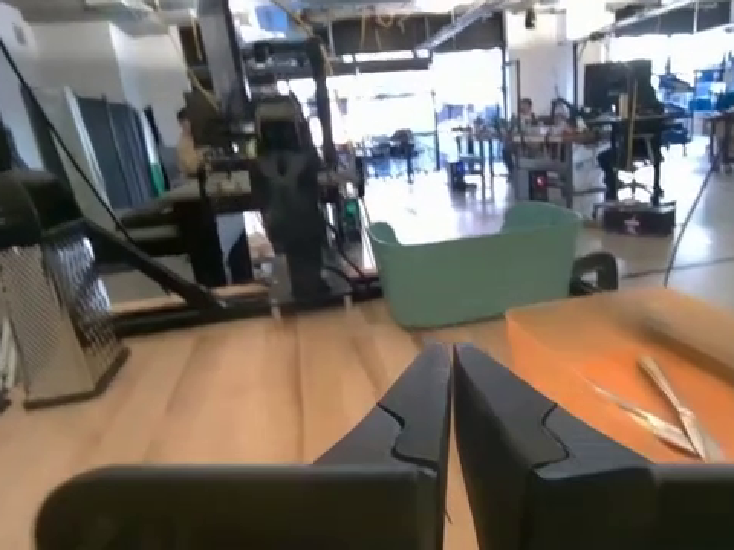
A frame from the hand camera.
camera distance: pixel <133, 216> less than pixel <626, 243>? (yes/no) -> Yes.
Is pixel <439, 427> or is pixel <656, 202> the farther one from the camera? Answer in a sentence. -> That's pixel <656, 202>.
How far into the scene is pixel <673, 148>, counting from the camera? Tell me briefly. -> Depth: 17.4 feet.
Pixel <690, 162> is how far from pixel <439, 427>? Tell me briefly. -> Best guess: 21.1 feet.
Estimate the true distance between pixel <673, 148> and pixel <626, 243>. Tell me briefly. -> Best guess: 7.8 feet.
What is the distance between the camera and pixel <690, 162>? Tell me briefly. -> 17.2 feet or so.
